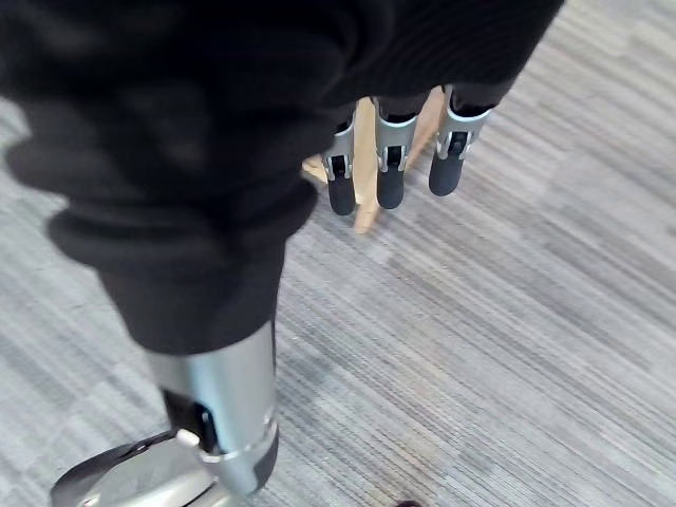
the spot at x=386, y=349 or the spot at x=106, y=256 nearer camera: spot at x=106, y=256
the spot at x=397, y=343 depth (centimetres): 59.2
line length the spot at x=510, y=160 to the spot at x=386, y=349 (centimetres): 48.3
the spot at x=510, y=160 z-depth (centimetres): 70.6
3D dist the spot at x=520, y=211 to the spot at x=397, y=343 (centimetres): 37.2
the spot at x=551, y=364 camera distance (centimetres): 59.2
straight-line distance the spot at x=632, y=265 to the spot at x=106, y=256 (centimetres): 88.5
